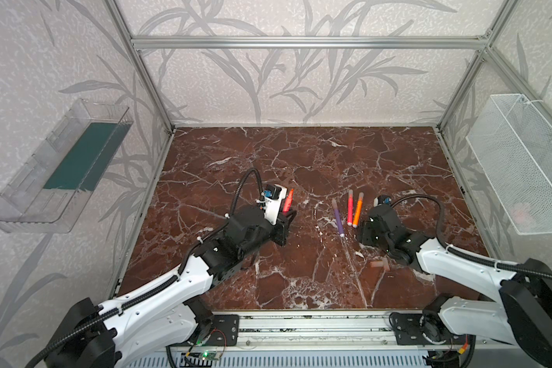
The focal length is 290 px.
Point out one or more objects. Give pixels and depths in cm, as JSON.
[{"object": "aluminium base rail", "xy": [283, 330], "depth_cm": 76.6}, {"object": "aluminium frame crossbar", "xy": [292, 43], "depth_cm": 97.1}, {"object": "white wire mesh basket", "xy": [539, 181], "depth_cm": 64.2}]
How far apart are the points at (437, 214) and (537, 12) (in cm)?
65.7
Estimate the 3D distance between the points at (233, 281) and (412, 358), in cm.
50.5
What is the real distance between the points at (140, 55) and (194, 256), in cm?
76.3
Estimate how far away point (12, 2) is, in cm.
58.1
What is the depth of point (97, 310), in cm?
43.0
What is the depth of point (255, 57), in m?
1.04
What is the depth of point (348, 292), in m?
0.82
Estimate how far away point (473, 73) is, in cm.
104.5
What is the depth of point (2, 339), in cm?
56.4
